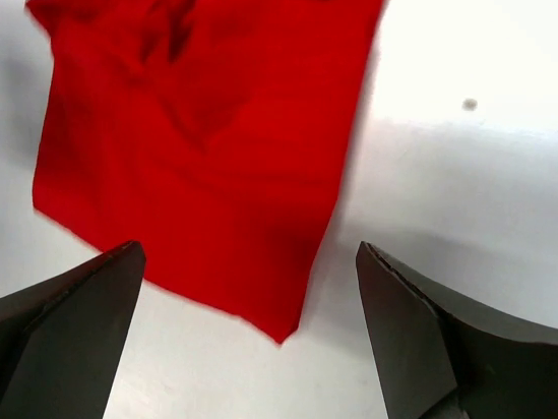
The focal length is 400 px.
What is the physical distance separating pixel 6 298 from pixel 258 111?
0.601 feet

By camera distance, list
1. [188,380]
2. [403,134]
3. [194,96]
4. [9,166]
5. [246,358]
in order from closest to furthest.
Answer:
[403,134] < [194,96] < [246,358] < [188,380] < [9,166]

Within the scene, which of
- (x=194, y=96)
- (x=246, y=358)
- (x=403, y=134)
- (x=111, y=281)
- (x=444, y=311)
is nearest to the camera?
(x=444, y=311)

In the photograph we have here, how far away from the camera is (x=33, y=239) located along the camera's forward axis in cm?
36.6

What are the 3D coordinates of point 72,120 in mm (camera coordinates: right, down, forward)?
(-160, -69, 302)

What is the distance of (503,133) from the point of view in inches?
8.00

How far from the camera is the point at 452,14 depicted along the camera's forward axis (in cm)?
20.1

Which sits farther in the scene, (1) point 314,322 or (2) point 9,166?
(2) point 9,166

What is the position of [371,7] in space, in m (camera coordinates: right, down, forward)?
(0.048, -0.105, 0.206)

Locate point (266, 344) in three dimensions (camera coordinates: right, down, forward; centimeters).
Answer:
(-0.9, 9.6, 28.5)

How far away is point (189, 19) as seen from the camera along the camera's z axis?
0.246m

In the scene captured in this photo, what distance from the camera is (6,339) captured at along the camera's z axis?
0.229 ft

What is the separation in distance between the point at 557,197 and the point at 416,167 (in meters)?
0.068

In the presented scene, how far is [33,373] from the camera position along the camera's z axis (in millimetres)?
78

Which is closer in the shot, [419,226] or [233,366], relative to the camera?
[419,226]

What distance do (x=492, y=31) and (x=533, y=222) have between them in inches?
3.85

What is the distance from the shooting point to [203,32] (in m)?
0.245

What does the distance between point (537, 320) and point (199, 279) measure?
203mm

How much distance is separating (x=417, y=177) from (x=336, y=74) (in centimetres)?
7.2

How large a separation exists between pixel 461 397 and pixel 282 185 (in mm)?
185

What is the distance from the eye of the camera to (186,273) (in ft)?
0.920

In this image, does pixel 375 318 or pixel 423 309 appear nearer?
pixel 423 309

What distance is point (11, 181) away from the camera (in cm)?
36.2
